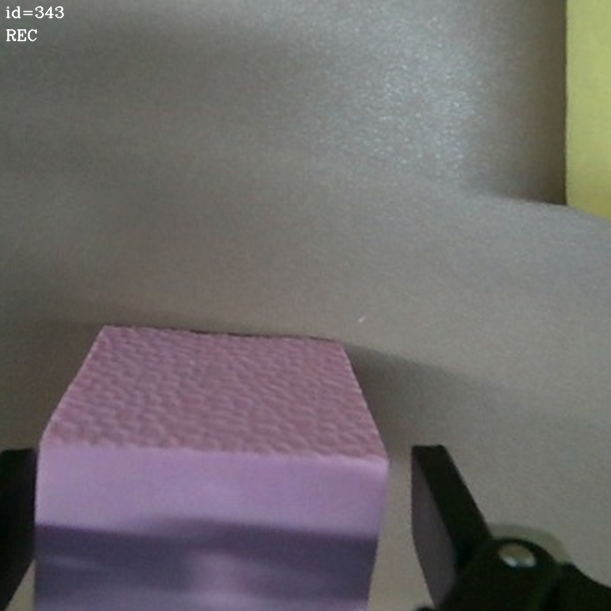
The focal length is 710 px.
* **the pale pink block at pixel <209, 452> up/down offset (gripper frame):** 24 mm up.
